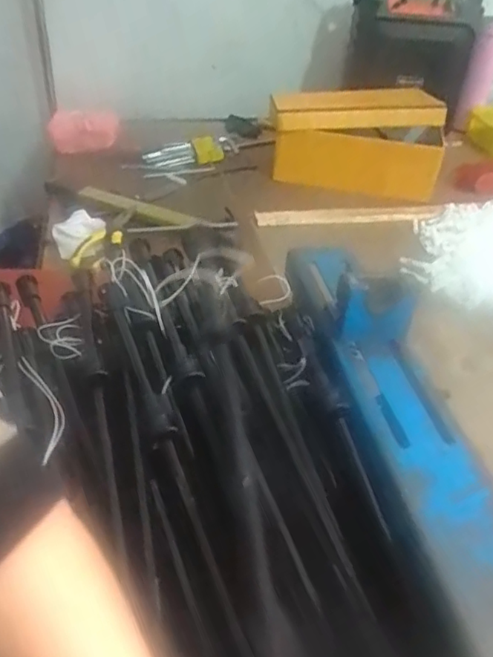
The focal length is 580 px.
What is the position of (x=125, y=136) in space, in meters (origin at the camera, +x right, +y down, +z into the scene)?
(-0.211, -0.333, 1.032)

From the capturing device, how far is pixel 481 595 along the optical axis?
0.365 meters

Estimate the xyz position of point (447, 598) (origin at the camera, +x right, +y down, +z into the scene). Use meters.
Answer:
(0.131, 0.177, 0.370)

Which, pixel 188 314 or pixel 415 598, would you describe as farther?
pixel 188 314

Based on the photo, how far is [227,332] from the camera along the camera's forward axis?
529 millimetres

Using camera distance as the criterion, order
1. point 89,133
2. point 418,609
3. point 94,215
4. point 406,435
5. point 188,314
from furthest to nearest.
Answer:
point 89,133, point 94,215, point 188,314, point 406,435, point 418,609

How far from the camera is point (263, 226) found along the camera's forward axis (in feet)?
2.979

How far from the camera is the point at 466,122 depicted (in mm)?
1252

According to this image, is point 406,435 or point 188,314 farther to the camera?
point 188,314

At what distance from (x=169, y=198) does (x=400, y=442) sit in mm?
731

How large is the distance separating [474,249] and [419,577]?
0.593 meters

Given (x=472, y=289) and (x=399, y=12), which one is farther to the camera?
(x=399, y=12)

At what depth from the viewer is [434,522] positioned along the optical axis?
41.0 cm

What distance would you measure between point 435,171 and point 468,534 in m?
0.788

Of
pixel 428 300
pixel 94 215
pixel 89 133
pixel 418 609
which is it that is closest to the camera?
pixel 418 609

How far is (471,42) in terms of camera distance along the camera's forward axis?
1163 millimetres

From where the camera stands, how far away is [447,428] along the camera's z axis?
18.48 inches

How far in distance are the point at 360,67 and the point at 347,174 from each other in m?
0.286

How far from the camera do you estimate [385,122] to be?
40.32 inches

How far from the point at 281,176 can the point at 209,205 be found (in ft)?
0.468

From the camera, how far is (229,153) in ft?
3.610

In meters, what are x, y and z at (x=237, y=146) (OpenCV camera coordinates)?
(-0.017, -0.336, 1.097)

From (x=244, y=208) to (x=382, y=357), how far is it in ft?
2.039
